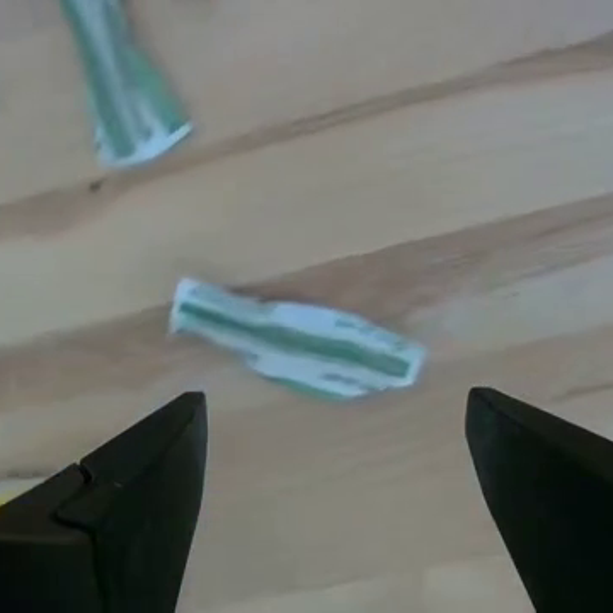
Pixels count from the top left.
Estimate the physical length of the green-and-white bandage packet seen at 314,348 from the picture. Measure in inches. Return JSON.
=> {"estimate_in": 3.6}
